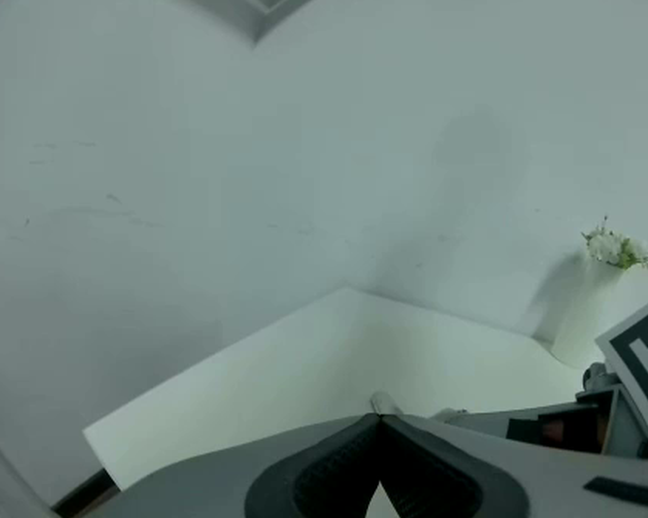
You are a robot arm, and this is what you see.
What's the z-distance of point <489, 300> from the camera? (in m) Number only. 0.477
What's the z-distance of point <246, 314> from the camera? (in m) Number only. 0.873
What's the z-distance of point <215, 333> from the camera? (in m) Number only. 0.932
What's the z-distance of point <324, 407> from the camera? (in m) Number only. 0.256
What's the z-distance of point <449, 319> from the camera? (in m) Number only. 0.505
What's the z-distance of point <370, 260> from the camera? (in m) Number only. 0.629
